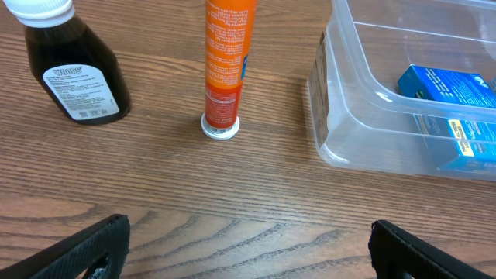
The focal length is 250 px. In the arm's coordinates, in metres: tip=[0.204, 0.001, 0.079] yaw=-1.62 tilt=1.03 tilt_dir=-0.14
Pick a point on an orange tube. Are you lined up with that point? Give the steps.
Orange tube: at (229, 20)
Going straight down, the gripper lands at: (228, 260)
Gap right in the picture ~ -0.013 m
Gap up in the picture ~ 0.096 m
Picture right, in the arm's axes = (cos(yaw), sin(yaw)) = (cos(-1.62), sin(-1.62)) = (-0.049, -0.999)
Picture up, in the arm's axes = (-sin(yaw), cos(yaw)) = (0.999, -0.049)
Move = gap right * picture right + gap up * picture up = -0.013 * (-0.049, -0.999) + 0.096 * (0.999, -0.049) = (0.097, 0.008) m
Goal = tip + move = (0.204, 0.001) + (0.097, 0.008) = (0.301, 0.009) m
Length of the move = sqrt(0.097**2 + 0.008**2) = 0.097 m
Lined up (within 0.02 m)? 0.097 >= 0.02, so no
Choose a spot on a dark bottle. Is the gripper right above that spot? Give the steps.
Dark bottle: at (73, 61)
Going straight down, the gripper lands at: (228, 260)
Gap right in the picture ~ -0.107 m
Gap up in the picture ~ 0.102 m
Picture right, in the arm's axes = (cos(yaw), sin(yaw)) = (cos(-1.62), sin(-1.62)) = (-0.049, -0.999)
Picture up, in the arm's axes = (-sin(yaw), cos(yaw)) = (0.999, -0.049)
Move = gap right * picture right + gap up * picture up = -0.107 * (-0.049, -0.999) + 0.102 * (0.999, -0.049) = (0.107, 0.102) m
Goal = tip + move = (0.204, 0.001) + (0.107, 0.102) = (0.311, 0.103) m
Length of the move = sqrt(0.107**2 + 0.102**2) = 0.148 m
Lined up (within 0.02 m)? 0.148 >= 0.02, so no
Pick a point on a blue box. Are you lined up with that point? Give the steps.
Blue box: at (442, 85)
Going straight down, the gripper lands at: (228, 260)
Gap right in the picture ~ 0.202 m
Gap up in the picture ~ 0.158 m
Picture right, in the arm's axes = (cos(yaw), sin(yaw)) = (cos(-1.62), sin(-1.62)) = (-0.049, -0.999)
Picture up, in the arm's axes = (-sin(yaw), cos(yaw)) = (0.999, -0.049)
Move = gap right * picture right + gap up * picture up = 0.202 * (-0.049, -0.999) + 0.158 * (0.999, -0.049) = (0.148, -0.210) m
Goal = tip + move = (0.204, 0.001) + (0.148, -0.210) = (0.352, -0.209) m
Length of the move = sqrt(0.148**2 + (-0.210)**2) = 0.257 m
Lined up (within 0.02 m)? 0.257 >= 0.02, so no
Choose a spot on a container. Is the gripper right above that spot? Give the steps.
Container: at (386, 35)
Going straight down, the gripper lands at: (228, 260)
Gap right in the picture ~ 0.169 m
Gap up in the picture ~ 0.237 m
Picture right, in the arm's axes = (cos(yaw), sin(yaw)) = (cos(-1.62), sin(-1.62)) = (-0.049, -0.999)
Picture up, in the arm's axes = (-sin(yaw), cos(yaw)) = (0.999, -0.049)
Move = gap right * picture right + gap up * picture up = 0.169 * (-0.049, -0.999) + 0.237 * (0.999, -0.049) = (0.228, -0.180) m
Goal = tip + move = (0.204, 0.001) + (0.228, -0.180) = (0.432, -0.179) m
Length of the move = sqrt(0.228**2 + (-0.180)**2) = 0.290 m
Lined up (within 0.02 m)? 0.290 >= 0.02, so no
